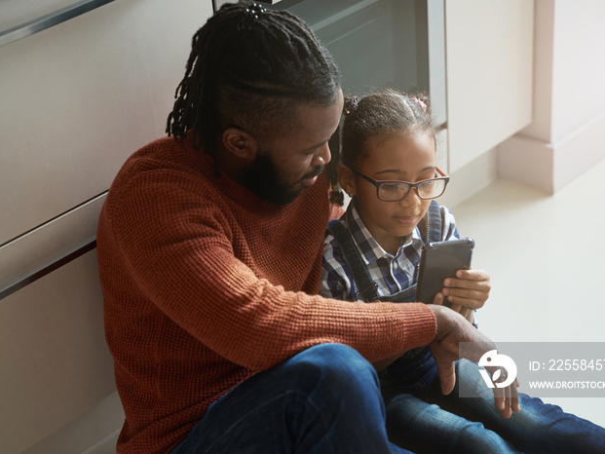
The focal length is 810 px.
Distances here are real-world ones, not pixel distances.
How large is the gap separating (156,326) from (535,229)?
1.20m

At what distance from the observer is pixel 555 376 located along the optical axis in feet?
5.11

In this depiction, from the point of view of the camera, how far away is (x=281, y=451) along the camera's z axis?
1.00m

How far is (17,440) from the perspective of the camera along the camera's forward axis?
124cm

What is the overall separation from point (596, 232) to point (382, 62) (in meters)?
0.72

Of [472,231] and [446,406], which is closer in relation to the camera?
[446,406]

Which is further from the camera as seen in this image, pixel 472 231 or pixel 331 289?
pixel 472 231

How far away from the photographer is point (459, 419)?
3.91ft

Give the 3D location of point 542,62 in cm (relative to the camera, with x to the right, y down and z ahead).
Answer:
(59, -40, 201)

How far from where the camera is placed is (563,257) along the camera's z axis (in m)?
1.89

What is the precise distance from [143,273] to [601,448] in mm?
691

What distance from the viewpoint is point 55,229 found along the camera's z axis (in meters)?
1.19

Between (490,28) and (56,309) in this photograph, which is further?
(490,28)

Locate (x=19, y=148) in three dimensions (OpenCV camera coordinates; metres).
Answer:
(-0.38, -0.11, 1.10)

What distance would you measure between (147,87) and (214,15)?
0.21 meters

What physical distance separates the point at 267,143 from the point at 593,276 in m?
1.05

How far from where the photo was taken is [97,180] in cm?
122

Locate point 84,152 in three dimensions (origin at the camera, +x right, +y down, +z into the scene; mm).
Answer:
(-317, -108, 1185)

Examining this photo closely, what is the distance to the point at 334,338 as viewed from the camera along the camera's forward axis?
1001 mm

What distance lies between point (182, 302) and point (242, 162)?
226mm

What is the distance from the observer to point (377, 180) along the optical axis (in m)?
1.23
